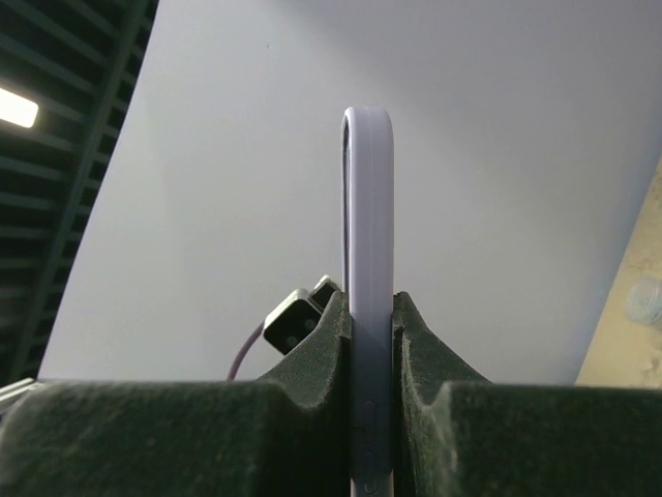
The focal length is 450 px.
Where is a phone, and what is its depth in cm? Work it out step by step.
Pixel: (368, 140)
Edge pixels: (349, 301), (392, 301)
Apparent span = 392 - 349 = 43 px
Actual span ~ 1.1 cm
Depth = focal length * actual span / apparent span = 450 * 1.1 / 43 = 11.5 cm
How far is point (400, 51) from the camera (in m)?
0.77
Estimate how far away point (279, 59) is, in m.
0.79
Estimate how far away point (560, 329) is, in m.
0.77
